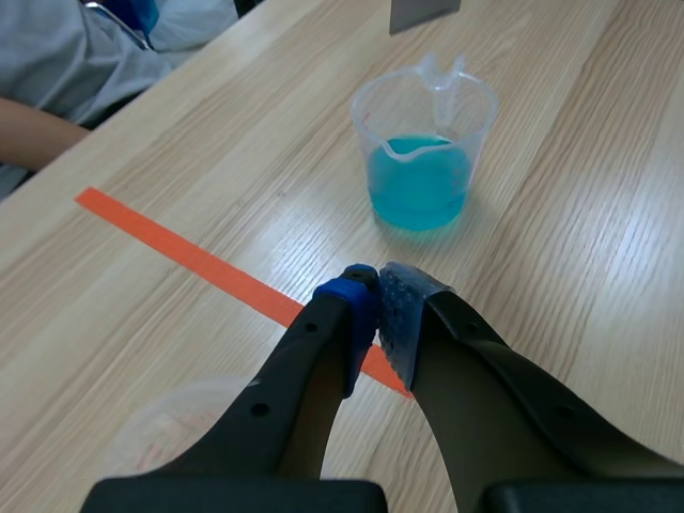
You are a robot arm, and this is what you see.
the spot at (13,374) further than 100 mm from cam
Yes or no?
yes
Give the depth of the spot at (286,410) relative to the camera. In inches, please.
roughly 2.7 in
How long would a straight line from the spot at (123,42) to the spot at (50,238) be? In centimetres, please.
roughly 52.6 cm
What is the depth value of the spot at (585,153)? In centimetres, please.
roughly 35.2 cm
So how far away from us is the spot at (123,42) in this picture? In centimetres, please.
roughly 71.1 cm
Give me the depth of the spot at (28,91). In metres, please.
roughly 0.570 m
